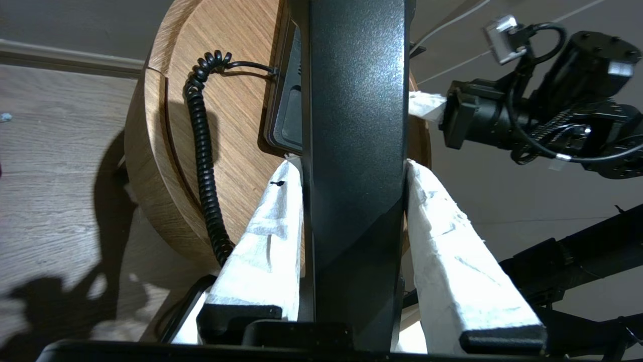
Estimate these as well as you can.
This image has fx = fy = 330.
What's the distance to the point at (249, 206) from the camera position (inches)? 13.2
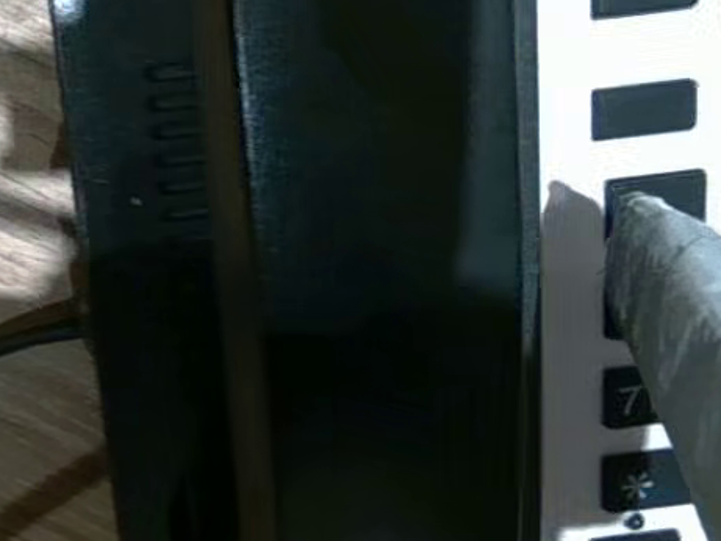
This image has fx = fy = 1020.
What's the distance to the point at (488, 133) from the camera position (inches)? 4.7
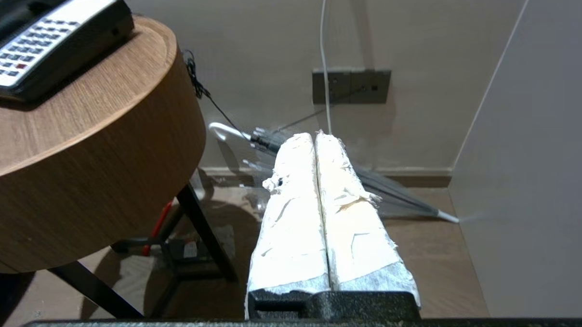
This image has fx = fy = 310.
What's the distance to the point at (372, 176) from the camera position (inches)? 32.9
